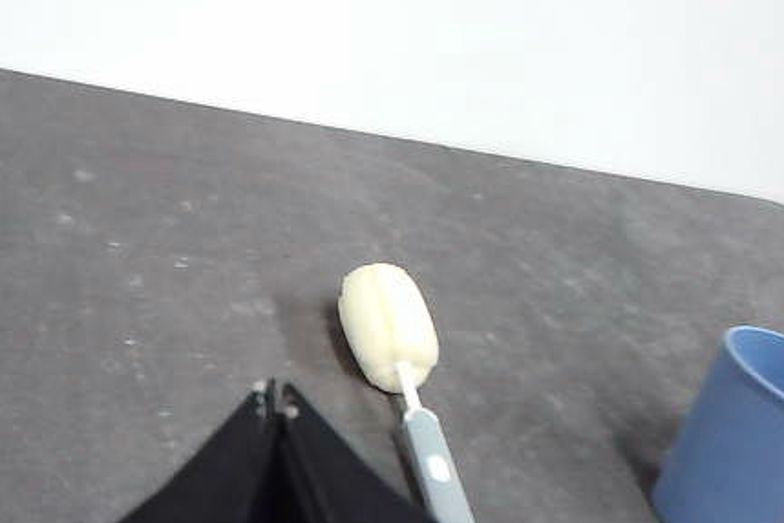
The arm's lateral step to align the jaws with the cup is 9.4 inches right.
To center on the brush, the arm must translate right.
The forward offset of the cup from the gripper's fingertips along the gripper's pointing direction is 9.4 inches.
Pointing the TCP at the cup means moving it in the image down.
